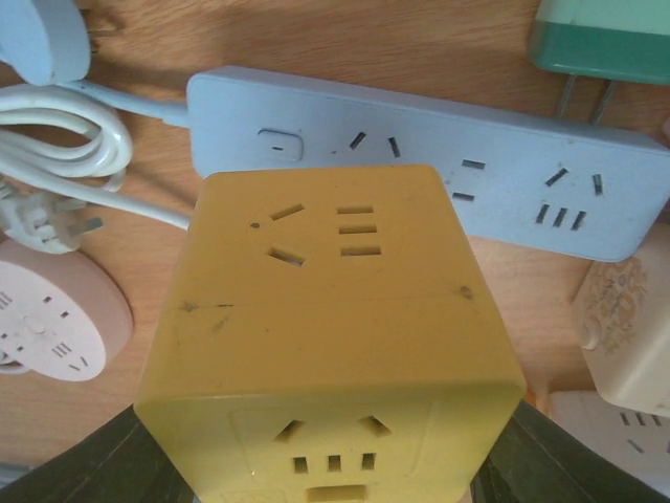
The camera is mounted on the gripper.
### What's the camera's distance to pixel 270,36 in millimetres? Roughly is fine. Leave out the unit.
162

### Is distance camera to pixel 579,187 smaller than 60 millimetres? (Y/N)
N

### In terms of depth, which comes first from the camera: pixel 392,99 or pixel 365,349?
pixel 365,349

